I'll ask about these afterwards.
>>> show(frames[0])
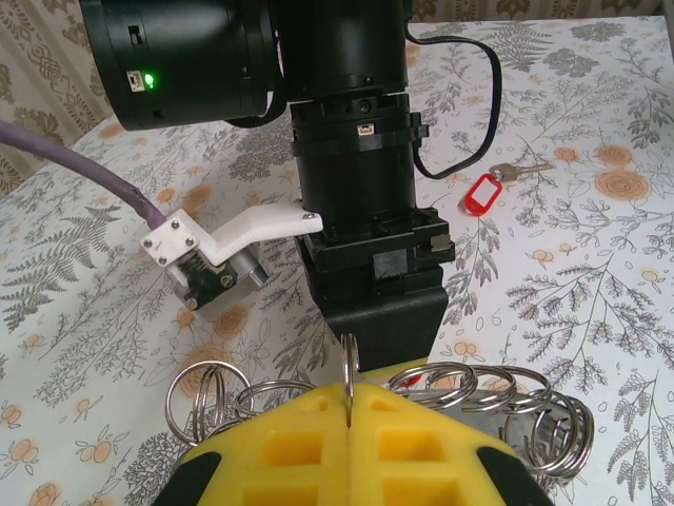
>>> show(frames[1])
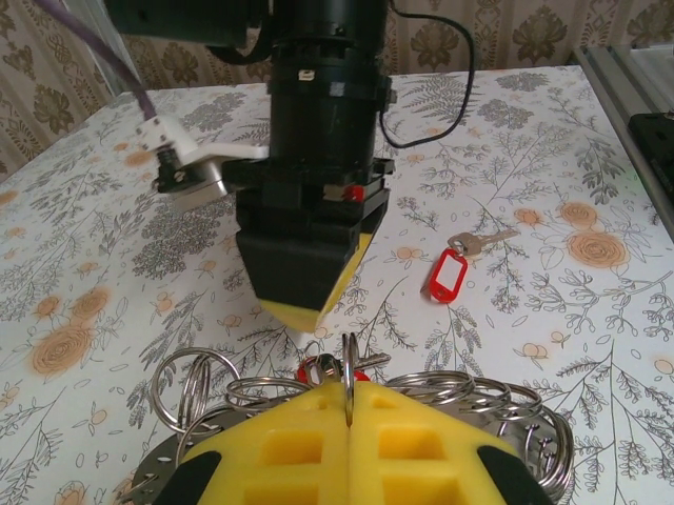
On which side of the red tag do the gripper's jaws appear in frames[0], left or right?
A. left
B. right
A

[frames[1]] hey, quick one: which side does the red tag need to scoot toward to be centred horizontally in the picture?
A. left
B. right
A

